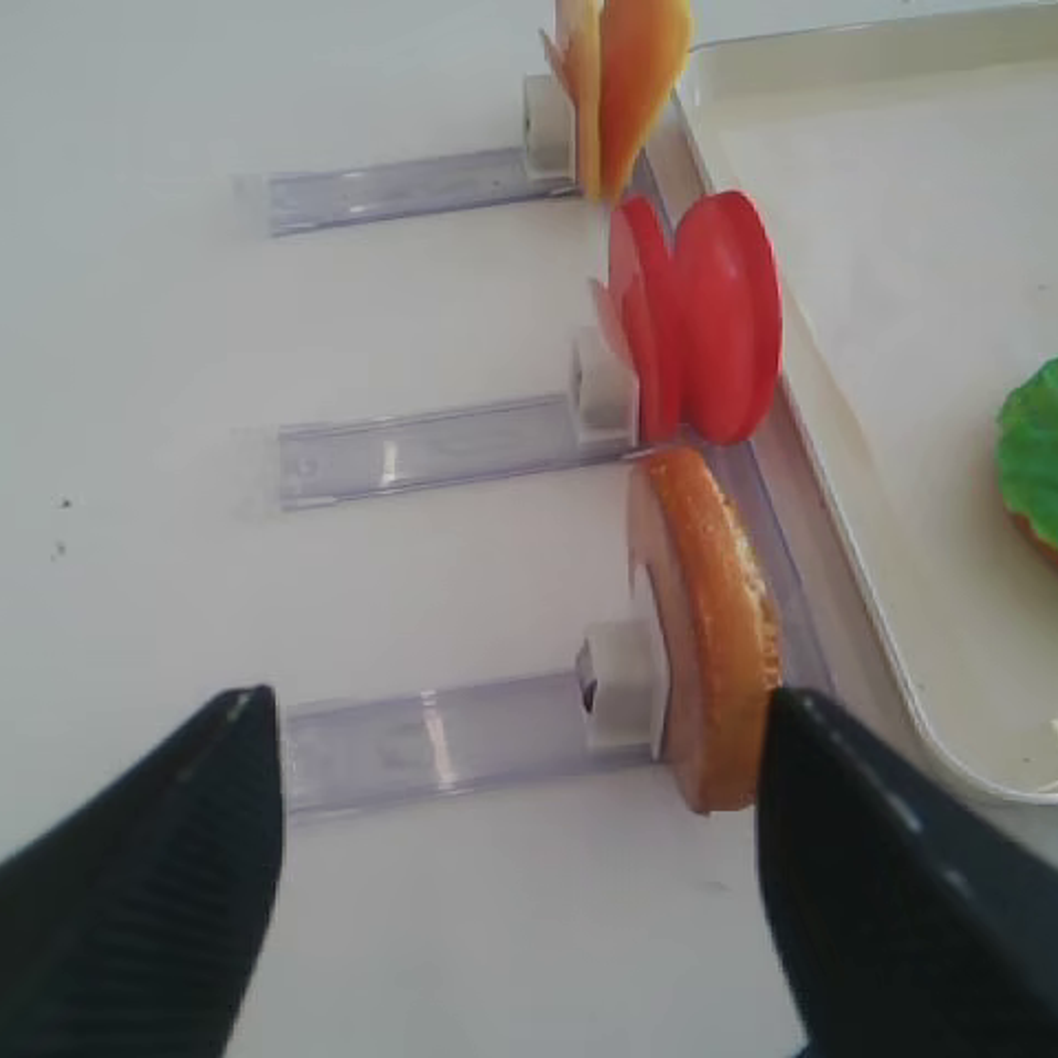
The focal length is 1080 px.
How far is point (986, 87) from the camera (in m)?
0.503
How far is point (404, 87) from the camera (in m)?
0.531
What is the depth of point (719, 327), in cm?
33.3
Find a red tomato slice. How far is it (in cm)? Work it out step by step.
Location: (726, 276)
Opposite edges: (722, 195), (738, 439)
Apparent span = sqrt((738 - 722)^2 + (439 - 195)^2) = 245 px
True span: about 7.8 cm
Depth = focal length * true span / apparent span = 1080 * 7.8 / 245 = 34.4 cm
